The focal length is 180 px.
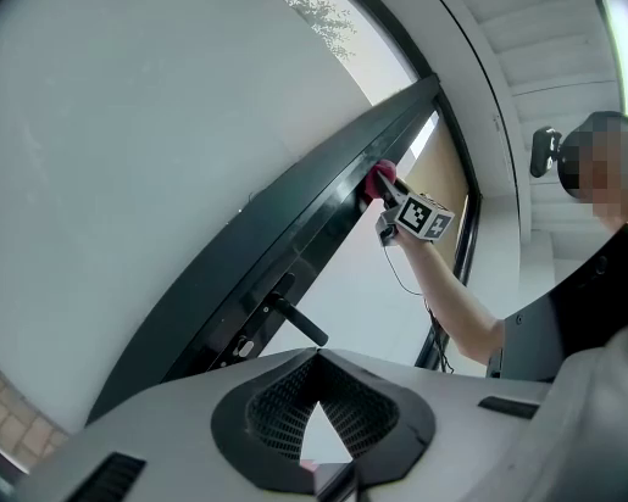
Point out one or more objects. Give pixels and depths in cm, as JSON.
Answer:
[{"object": "cloth", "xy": [379, 173], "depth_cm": 39.3}]

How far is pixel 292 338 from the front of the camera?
326 millimetres

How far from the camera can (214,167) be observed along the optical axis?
0.880 ft

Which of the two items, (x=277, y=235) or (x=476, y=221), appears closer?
(x=277, y=235)

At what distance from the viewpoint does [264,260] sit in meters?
0.263

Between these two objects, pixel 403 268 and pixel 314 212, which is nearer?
pixel 314 212

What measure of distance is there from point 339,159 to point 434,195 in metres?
0.571

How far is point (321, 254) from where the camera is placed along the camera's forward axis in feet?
1.182

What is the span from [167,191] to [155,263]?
0.108 metres

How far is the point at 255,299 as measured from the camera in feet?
0.858

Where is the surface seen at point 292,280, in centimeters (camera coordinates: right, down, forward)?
(-3.7, 5.0, 30.6)

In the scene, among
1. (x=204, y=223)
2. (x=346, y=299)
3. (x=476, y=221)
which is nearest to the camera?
(x=204, y=223)

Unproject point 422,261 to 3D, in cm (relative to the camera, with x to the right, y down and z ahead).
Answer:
(21.7, 2.2, 33.4)

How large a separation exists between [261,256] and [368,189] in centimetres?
29.7

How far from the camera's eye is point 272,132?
1.054ft

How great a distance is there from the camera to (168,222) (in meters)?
0.234

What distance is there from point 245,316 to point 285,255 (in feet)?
0.359

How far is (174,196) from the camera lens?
0.781 ft
